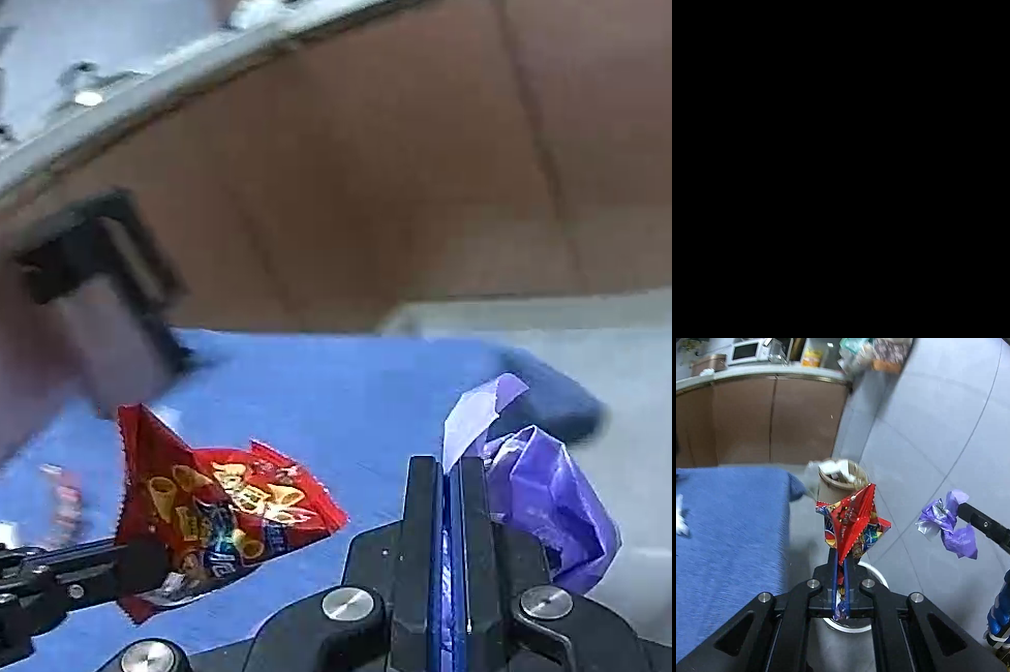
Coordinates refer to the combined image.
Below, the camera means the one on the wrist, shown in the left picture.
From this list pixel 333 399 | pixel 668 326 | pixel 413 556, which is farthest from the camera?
pixel 668 326

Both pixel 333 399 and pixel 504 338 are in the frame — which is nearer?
pixel 333 399

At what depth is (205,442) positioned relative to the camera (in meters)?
0.619

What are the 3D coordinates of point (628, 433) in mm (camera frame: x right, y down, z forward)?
(482, 168, 974)

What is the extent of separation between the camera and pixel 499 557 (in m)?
0.095

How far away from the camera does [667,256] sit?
3.409 feet

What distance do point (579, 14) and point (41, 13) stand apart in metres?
1.243

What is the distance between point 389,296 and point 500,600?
137.6 centimetres

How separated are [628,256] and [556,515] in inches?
43.07

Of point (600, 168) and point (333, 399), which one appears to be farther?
point (600, 168)

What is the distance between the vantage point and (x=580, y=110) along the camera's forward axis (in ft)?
3.167

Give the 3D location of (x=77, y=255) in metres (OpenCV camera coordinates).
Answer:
(-0.292, -0.087, 0.672)

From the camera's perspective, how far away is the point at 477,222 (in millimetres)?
1228

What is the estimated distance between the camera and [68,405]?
2.769 feet

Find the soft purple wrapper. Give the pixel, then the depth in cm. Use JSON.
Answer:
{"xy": [549, 488], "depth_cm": 12.7}

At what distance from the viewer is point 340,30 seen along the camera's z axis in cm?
112.5

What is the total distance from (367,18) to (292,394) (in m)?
0.794

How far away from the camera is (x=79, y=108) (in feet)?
2.822
